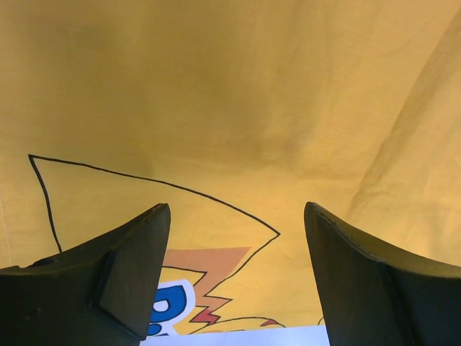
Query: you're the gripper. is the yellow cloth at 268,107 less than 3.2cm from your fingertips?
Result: No
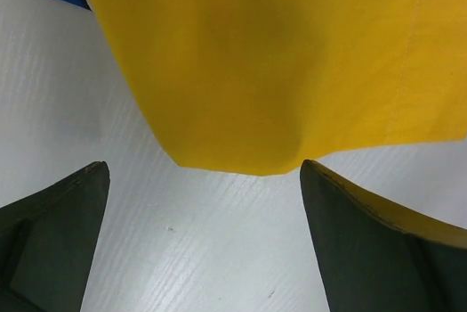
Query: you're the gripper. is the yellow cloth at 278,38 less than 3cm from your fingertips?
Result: No
